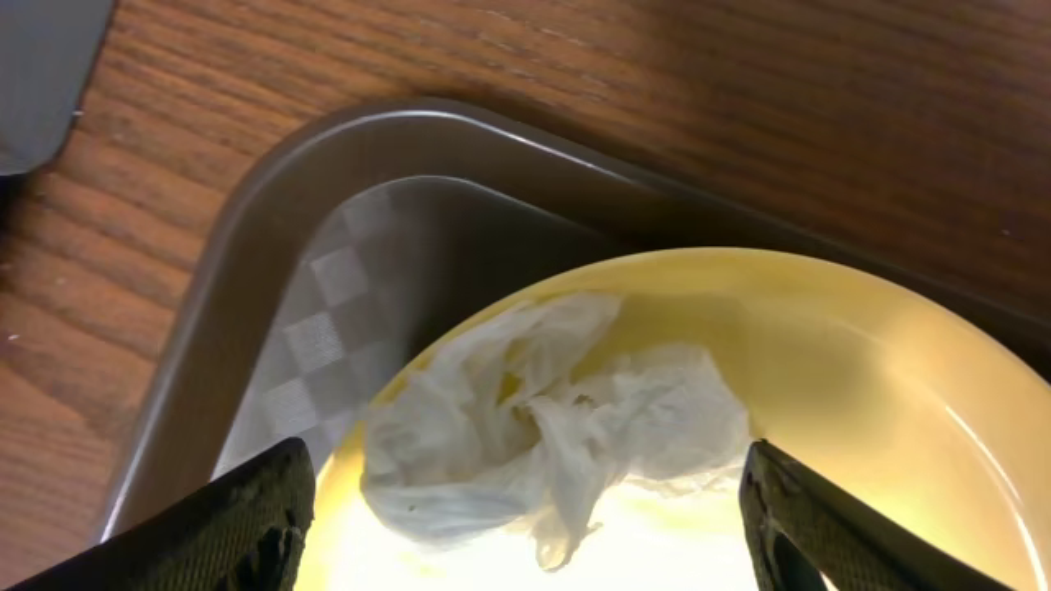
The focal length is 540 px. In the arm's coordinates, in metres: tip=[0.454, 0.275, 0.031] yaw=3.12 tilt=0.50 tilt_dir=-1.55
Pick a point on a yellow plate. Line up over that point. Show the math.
Yellow plate: at (881, 388)
Spot straight below the gripper: (521, 472)
Offset right in the image ≈ 0.081 m
Offset up in the image ≈ 0.015 m
Image right, in the arm's axes = (cos(yaw), sin(yaw)) = (cos(3.12), sin(3.12)) = (-1.000, 0.022)
Image up, in the arm's axes = (-sin(yaw), cos(yaw)) = (-0.022, -1.000)
Move = offset right * image right + offset up * image up = 0.081 * (-1.000, 0.022) + 0.015 * (-0.022, -1.000) = (-0.081, -0.013) m
Target = tip + move = (0.454, 0.275) + (-0.081, -0.013) = (0.373, 0.262) m
Length of the move = sqrt((-0.081)^2 + (-0.013)^2) = 0.082 m
Lined up before the move (within 0.02 m)? 0.082 >= 0.02, so no
